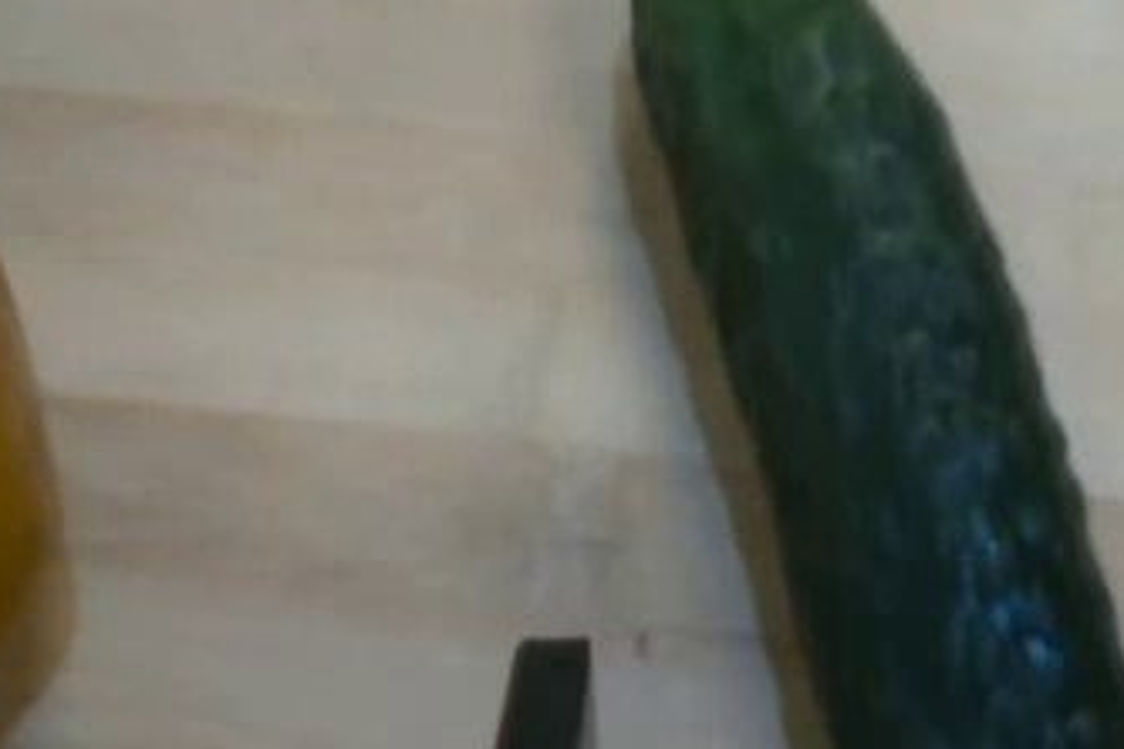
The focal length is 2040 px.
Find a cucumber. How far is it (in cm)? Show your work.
Location: (970, 673)
Opposite edges: (771, 489), (1047, 412)
Size in pixels = √((1047 - 771)² + (489 - 412)²) = 287 px
Physical size ≈ 3.7 cm
Distance = focal length × physical size / size in pixels = 2040 × 3.7 / 287 = 26.3 cm
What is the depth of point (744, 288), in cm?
27.5
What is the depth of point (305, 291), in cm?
30.7
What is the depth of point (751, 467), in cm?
29.4
